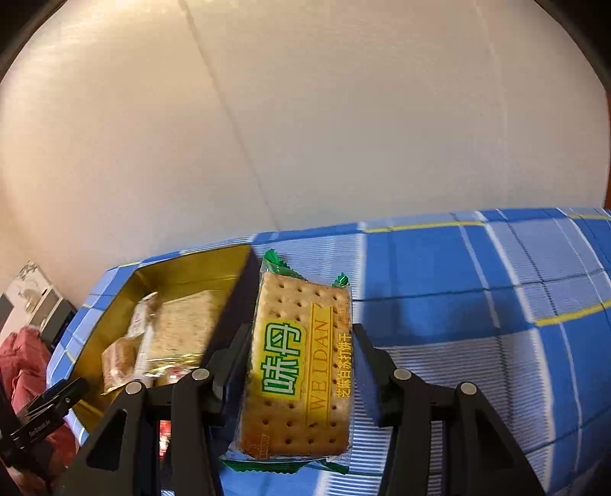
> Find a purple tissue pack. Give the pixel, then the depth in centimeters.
I can't answer that: there isn't a purple tissue pack in the photo.
> Let me know the depth of the green-edged cracker pack.
Approx. 10 cm
> Estimate the distance between the camera and the tray.
Approx. 34 cm
